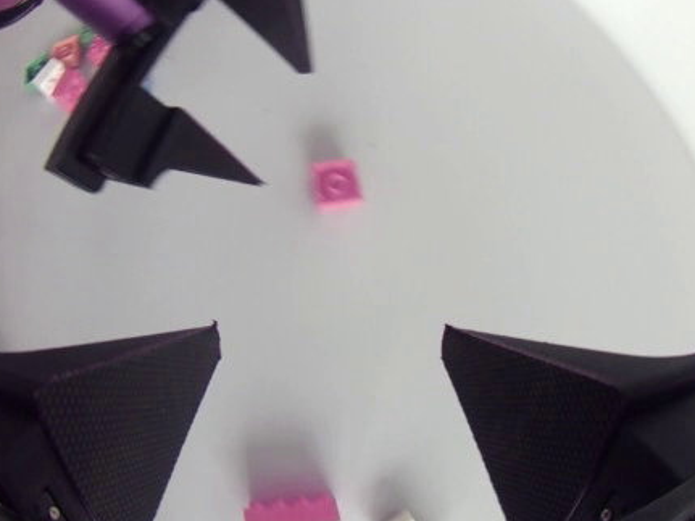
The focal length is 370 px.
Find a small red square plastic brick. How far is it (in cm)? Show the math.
Position in the image: (334, 173)
Opposite edges: (313, 187), (358, 180)
Apparent size = √((358 - 313)² + (187 - 180)²) = 46 px
Physical size ≈ 3.2 cm
Depth = focal length × physical size / apparent size = 370 × 3.2 / 46 = 25.7 cm
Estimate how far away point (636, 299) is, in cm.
28.5
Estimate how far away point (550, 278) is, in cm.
27.8
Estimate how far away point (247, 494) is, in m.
0.216
